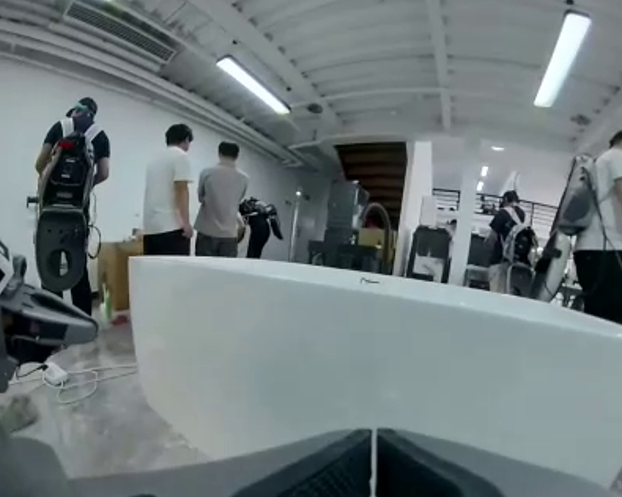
**Question:** Tell me: the tub at [405, 359] or pixel [383, 173], which is nearer the camera? Reply in plain English.
**Answer:** Of the tub at [405, 359] and pixel [383, 173], nearest the camera position is the tub at [405, 359].

**Question:** What's the range from the camera to pixel [175, 230]? Roughly is fine. Reply in plain English.
**Answer:** The z-distance from the camera to pixel [175, 230] is 1.8 m.

**Question:** depth of pixel [375, 139]
Roughly is fine. Reply in plain English.
**Answer:** From the viewpoint of this photo, pixel [375, 139] is 3.5 m away.

**Question:** What's the range from the camera to pixel [558, 121]? Roughly is fine. Reply in plain English.
**Answer:** Pixel [558, 121] lies at roughly 1.8 m from the camera.

**Question:** Determine whether pixel [414, 345] is positioned at a distance of less than 0.1 m from the camera.
**Answer:** no

**Question:** Give me the depth of pixel [465, 129]. Roughly is fine. Reply in plain English.
**Answer:** Pixel [465, 129] has a depth from the camera of 2.7 m.

